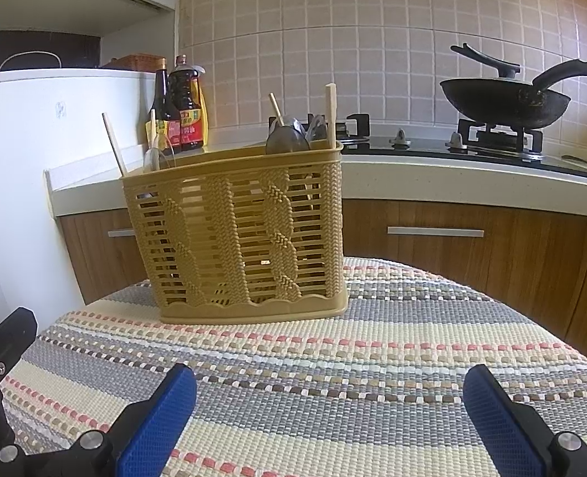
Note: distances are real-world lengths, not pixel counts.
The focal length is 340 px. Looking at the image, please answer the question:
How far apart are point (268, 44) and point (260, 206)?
886 millimetres

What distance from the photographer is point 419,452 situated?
156 millimetres

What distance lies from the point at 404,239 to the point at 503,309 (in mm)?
215

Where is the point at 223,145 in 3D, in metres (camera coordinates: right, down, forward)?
(-0.199, -0.263, 0.926)

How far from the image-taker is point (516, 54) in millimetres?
777

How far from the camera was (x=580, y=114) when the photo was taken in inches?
30.60

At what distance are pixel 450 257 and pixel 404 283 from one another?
0.184 m

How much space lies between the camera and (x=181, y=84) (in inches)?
34.29

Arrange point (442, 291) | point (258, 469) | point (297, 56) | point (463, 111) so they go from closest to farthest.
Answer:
1. point (258, 469)
2. point (442, 291)
3. point (463, 111)
4. point (297, 56)

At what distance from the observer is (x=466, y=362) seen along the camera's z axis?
216 mm

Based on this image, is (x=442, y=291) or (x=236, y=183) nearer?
(x=236, y=183)

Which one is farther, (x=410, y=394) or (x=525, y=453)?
(x=410, y=394)

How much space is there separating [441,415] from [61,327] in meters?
0.388

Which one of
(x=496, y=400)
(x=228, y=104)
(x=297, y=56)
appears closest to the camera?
(x=496, y=400)

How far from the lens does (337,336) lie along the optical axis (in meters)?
0.267

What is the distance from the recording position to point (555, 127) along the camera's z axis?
82.1 cm

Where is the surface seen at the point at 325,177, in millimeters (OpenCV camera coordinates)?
(23, -46, 250)

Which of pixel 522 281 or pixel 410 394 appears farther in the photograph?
pixel 522 281

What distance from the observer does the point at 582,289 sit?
432mm

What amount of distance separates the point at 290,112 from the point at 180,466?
3.215ft

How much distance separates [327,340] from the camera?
0.265 m

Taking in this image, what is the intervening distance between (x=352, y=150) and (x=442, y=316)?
34.2 centimetres

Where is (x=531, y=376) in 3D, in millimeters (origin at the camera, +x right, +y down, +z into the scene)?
(172, 97, 188)
